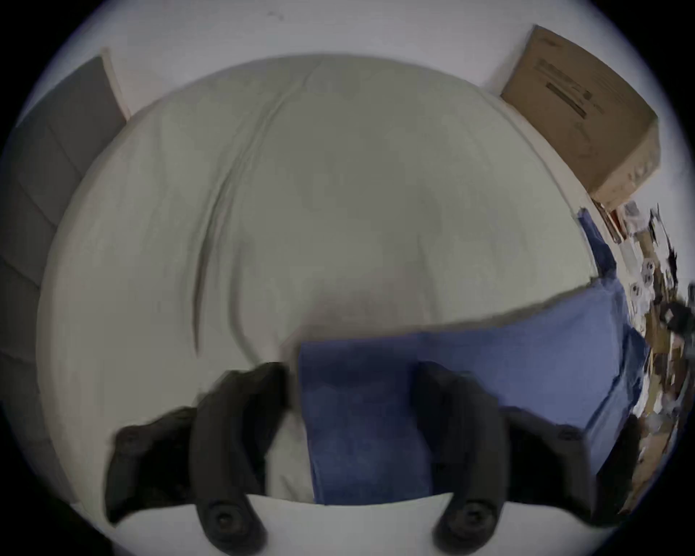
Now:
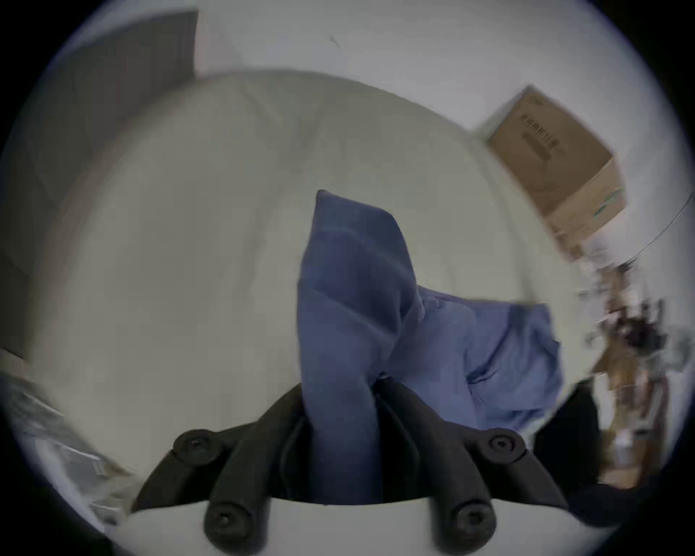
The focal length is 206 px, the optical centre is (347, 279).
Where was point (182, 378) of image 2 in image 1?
out of view
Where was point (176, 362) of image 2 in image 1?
out of view
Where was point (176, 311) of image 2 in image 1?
out of view
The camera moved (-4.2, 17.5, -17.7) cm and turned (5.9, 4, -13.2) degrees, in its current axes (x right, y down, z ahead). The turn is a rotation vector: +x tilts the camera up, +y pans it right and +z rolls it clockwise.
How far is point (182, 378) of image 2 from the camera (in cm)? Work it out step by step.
Match in image 1: out of view, so can't triangulate
Estimated depth: about 13.2 cm
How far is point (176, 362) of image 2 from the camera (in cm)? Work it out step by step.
Match in image 1: out of view, so can't triangulate
Estimated depth: about 13.5 cm
